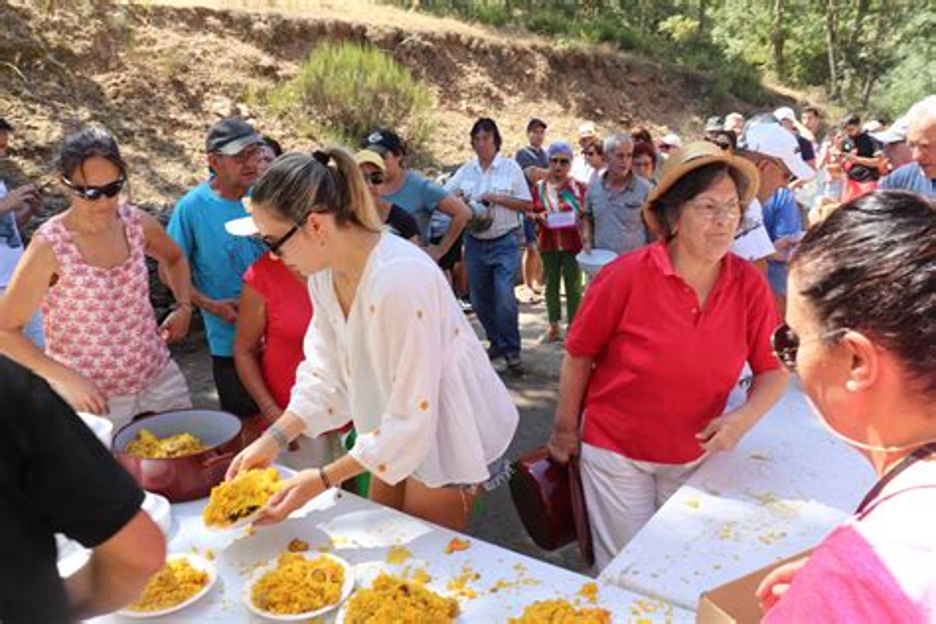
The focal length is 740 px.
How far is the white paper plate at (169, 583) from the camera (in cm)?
160.9
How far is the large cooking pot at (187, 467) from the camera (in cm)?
199.7
